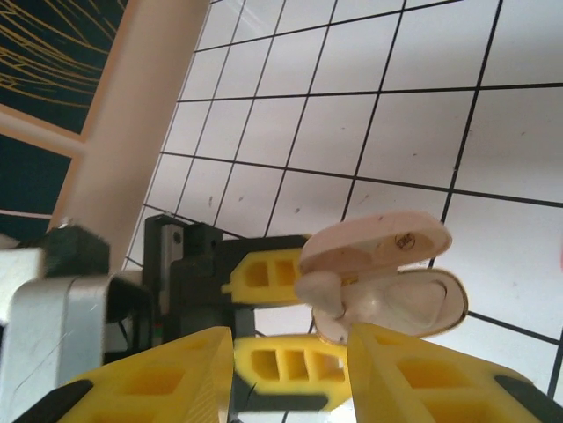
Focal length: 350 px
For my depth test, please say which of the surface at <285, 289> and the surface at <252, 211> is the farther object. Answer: the surface at <252, 211>
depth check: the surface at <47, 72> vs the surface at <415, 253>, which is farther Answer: Farther: the surface at <47, 72>
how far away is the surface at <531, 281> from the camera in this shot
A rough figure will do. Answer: Depth: 26 centimeters.
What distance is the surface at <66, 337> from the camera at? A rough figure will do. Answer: Depth: 8 centimeters.
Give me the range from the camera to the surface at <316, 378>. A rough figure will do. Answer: 13 centimeters, roughly.
